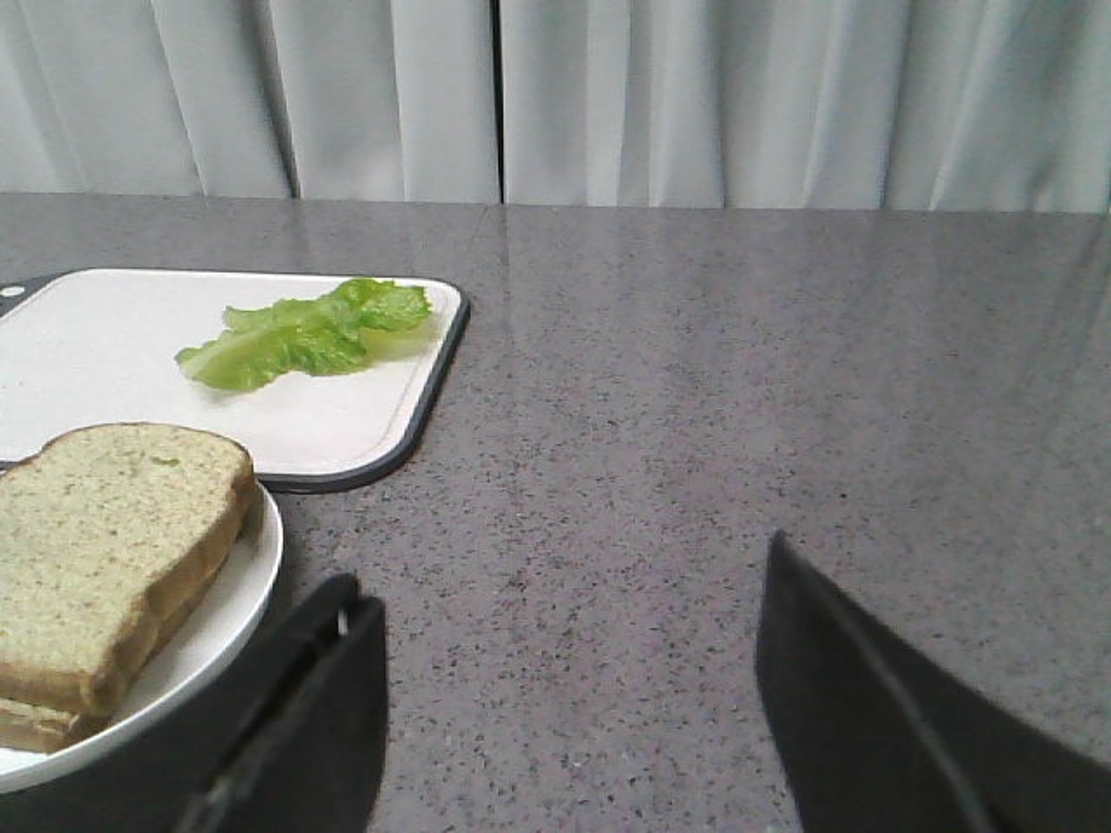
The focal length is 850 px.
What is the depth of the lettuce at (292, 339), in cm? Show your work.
True size ≈ 15.0 cm
Edges: (179, 366), (429, 307)
Apparent size = √((429 - 179)² + (366 - 307)²) = 257 px
Distance from the camera = focal length · true size / apparent size = 850 · 15.0 / 257 = 49.6 cm
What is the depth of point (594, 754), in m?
0.300
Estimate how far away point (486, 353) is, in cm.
54.8
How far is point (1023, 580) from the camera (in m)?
0.371
